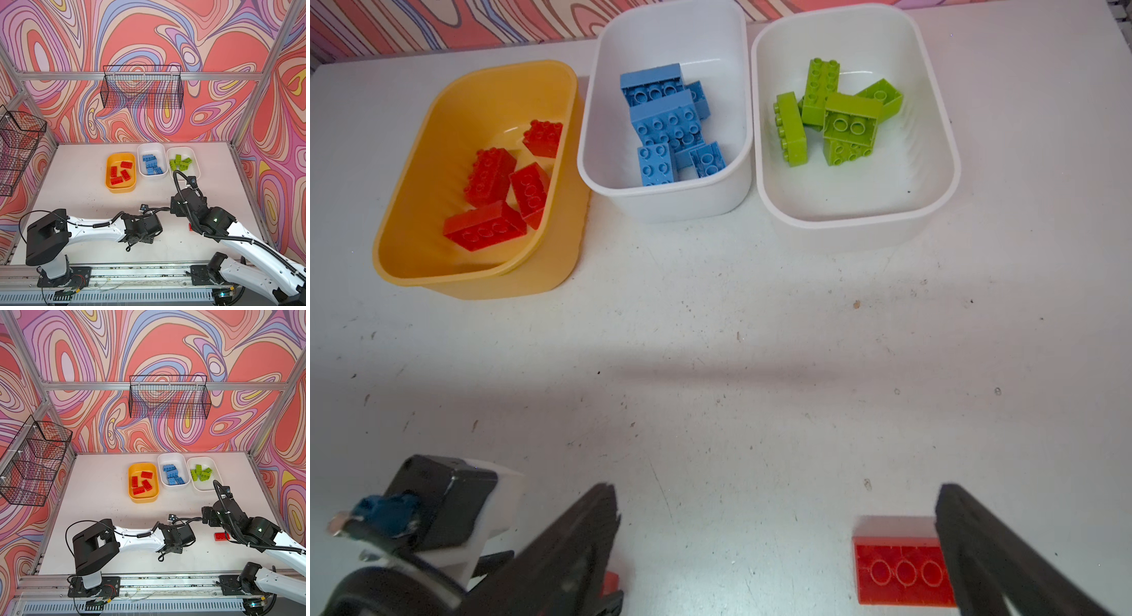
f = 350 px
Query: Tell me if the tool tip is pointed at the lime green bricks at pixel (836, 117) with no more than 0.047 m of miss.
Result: nope
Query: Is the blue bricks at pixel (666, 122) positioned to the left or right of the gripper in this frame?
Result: left
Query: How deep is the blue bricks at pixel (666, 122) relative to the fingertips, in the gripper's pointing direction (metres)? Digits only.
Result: 0.33
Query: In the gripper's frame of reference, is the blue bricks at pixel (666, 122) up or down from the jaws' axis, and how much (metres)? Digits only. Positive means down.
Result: -0.09
